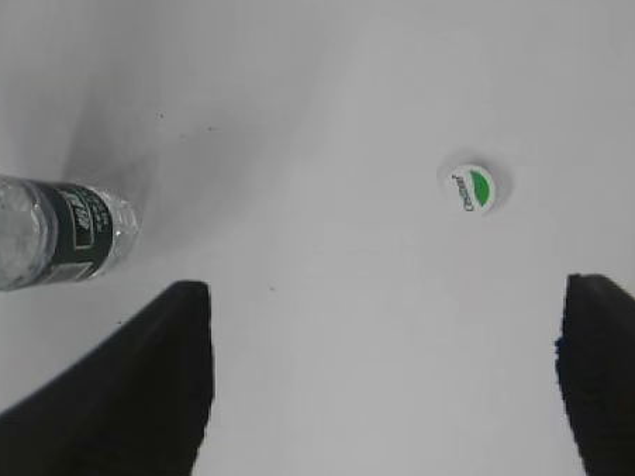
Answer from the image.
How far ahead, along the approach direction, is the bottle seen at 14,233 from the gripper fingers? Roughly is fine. The bottle seen at 14,233: 201 mm.
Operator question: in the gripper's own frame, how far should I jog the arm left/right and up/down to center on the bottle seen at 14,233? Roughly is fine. Go 176 mm left and 86 mm down.
